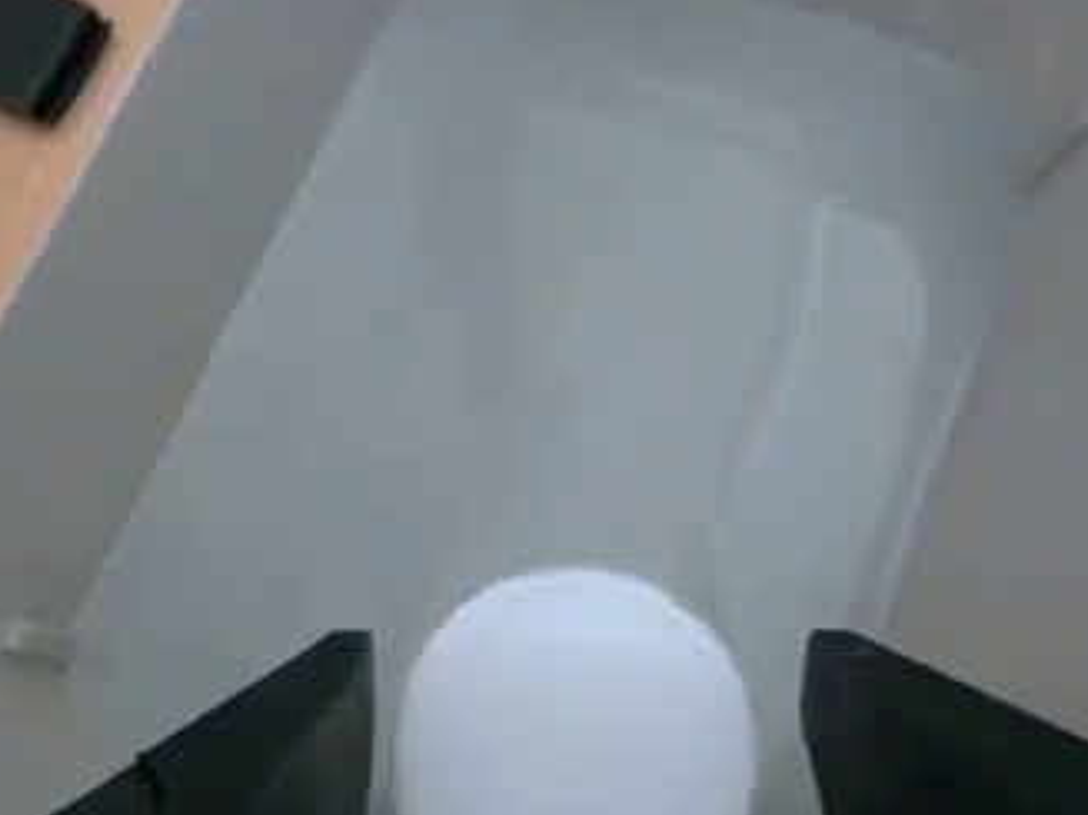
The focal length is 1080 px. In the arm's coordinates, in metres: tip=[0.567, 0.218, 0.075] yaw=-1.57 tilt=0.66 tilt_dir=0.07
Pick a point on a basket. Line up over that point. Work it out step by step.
Basket: pixel (244, 450)
Where the gripper would land: (582, 670)
Gap right in the image ≈ -0.054 m
Gap up in the image ≈ 0.047 m
Image right, in the arm's axes = (cos(yaw), sin(yaw)) = (cos(-1.57), sin(-1.57)) = (0.001, -1.000)
Image up, in the arm's axes = (-sin(yaw), cos(yaw)) = (1.000, 0.001)
Move = gap right × image right + gap up × image up = -0.054 × (0.001, -1.000) + 0.047 × (1.000, 0.001) = (0.047, 0.054) m
New position = tip + move = (0.567, 0.218) + (0.047, 0.054) = (0.614, 0.272) m
Length of the move = √(0.047² + 0.054²) = 0.072 m
Already lined up (within 0.02 m)? 0.072 ≥ 0.02, so no
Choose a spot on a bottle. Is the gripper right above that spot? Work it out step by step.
Bottle: pixel (577, 756)
Where the gripper would land: (582, 670)
Gap right in the image ≈ -0.001 m
Gap up in the image ≈ -0.009 m
Image right, in the arm's axes = (cos(yaw), sin(yaw)) = (cos(-1.57), sin(-1.57)) = (0.001, -1.000)
Image up, in the arm's axes = (-sin(yaw), cos(yaw)) = (1.000, 0.001)
Move = gap right × image right + gap up × image up = -0.001 × (0.001, -1.000) + (-0.009) × (1.000, 0.001) = (-0.009, 0.001) m
New position = tip + move = (0.567, 0.218) + (-0.009, 0.001) = (0.558, 0.219) m
Length of the move = √((-0.009)² + 0.001²) = 0.009 m
Lined up (within 0.02 m)? 0.009 < 0.02, so yes
